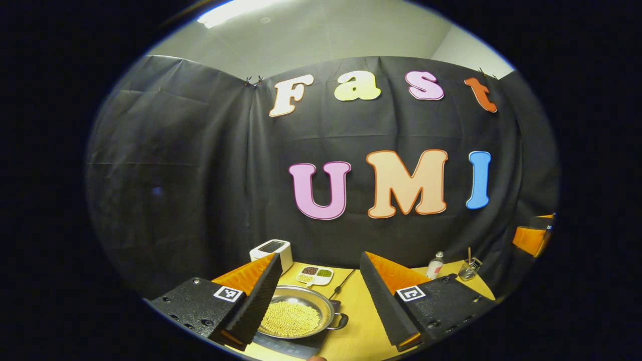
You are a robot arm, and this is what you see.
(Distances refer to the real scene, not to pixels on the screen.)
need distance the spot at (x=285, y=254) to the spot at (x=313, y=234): Approximately 18.0 centimeters
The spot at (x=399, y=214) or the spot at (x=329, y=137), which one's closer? The spot at (x=399, y=214)
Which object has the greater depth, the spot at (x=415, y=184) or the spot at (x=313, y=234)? The spot at (x=313, y=234)
